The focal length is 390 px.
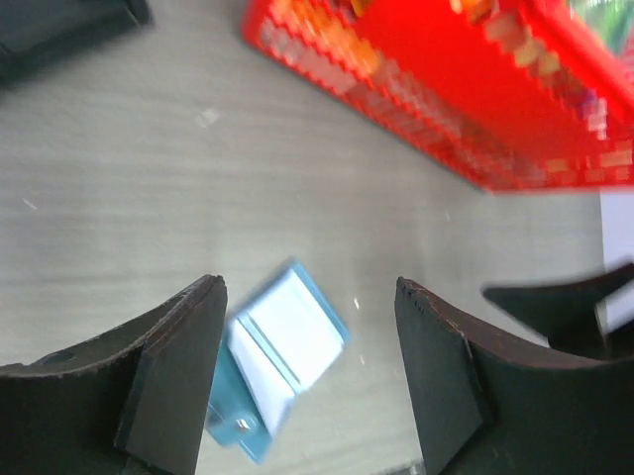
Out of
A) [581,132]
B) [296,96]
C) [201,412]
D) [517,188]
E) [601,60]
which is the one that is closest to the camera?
[201,412]

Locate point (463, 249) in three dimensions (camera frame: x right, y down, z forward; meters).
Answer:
(0.188, 0.013, 0.503)

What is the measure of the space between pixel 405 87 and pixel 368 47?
55mm

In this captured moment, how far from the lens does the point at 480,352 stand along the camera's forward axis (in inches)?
2.91

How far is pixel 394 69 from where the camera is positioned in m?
0.33

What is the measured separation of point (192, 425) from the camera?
0.352ft

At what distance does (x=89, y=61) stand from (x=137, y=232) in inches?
5.64

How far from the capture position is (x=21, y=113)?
0.953ft

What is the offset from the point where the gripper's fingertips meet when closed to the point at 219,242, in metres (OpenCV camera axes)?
(-0.087, -0.015, 0.207)

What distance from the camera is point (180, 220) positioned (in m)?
0.34

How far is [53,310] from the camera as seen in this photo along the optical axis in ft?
0.96

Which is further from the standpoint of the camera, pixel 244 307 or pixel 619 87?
pixel 244 307

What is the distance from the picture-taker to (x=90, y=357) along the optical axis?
7.2 cm

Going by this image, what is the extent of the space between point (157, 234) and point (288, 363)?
16.8cm

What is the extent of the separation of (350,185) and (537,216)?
33.5 cm

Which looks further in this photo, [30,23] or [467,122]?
[467,122]

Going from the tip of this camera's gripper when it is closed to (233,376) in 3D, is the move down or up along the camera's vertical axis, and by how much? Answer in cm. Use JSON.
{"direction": "down", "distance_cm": 9.3}

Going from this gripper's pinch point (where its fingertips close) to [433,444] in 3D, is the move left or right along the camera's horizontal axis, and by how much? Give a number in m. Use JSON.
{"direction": "right", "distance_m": 0.034}

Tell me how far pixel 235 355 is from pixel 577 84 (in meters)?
0.34

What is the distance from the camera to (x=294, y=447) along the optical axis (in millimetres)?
380

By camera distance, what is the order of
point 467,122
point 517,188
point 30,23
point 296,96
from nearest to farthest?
1. point 30,23
2. point 467,122
3. point 296,96
4. point 517,188

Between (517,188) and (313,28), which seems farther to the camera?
(517,188)

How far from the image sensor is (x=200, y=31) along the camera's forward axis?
0.36 meters

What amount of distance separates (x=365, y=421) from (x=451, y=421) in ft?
1.20

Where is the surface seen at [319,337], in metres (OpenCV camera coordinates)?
(0.001, 0.098, 0.386)

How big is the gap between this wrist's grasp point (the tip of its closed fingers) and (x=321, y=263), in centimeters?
25.5

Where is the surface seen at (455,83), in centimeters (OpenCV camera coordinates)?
(11.2, -12.8, 31.6)
